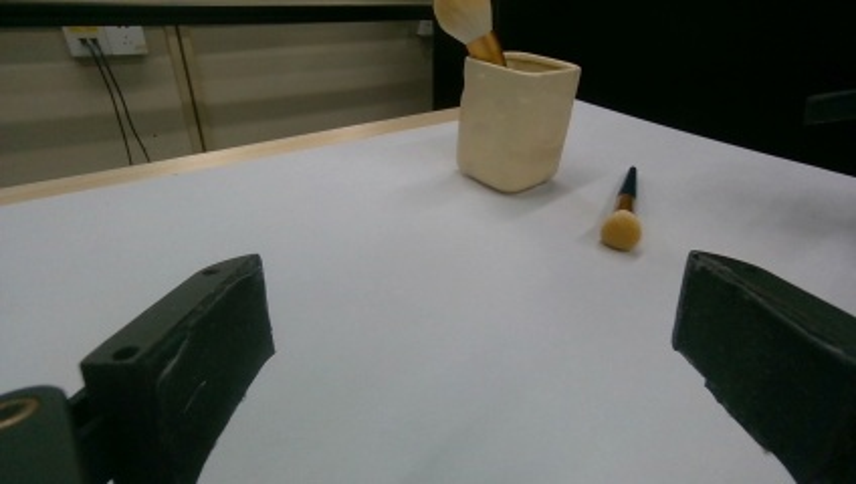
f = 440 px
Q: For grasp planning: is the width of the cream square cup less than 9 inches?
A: Yes
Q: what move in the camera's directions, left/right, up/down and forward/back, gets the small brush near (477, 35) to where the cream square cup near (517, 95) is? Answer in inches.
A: Right: 1.3 inches, down: 2.0 inches, back: 0.2 inches
